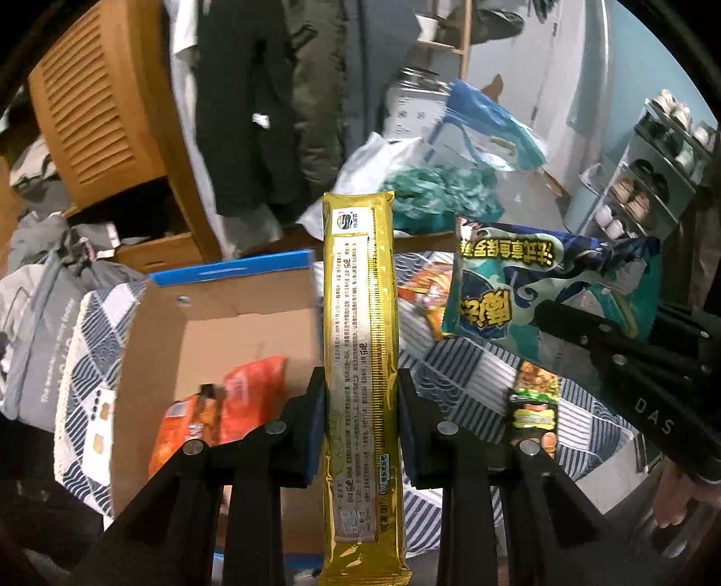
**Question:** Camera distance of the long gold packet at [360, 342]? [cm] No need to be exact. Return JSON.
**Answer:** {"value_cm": 11}

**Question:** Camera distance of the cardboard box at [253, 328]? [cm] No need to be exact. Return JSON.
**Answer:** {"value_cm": 36}

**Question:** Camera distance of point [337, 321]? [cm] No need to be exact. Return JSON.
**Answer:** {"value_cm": 11}

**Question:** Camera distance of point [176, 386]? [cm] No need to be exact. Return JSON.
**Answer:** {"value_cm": 31}

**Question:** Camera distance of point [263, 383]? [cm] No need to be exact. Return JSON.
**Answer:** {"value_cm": 29}

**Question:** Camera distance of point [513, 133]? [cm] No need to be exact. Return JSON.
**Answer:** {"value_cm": 37}

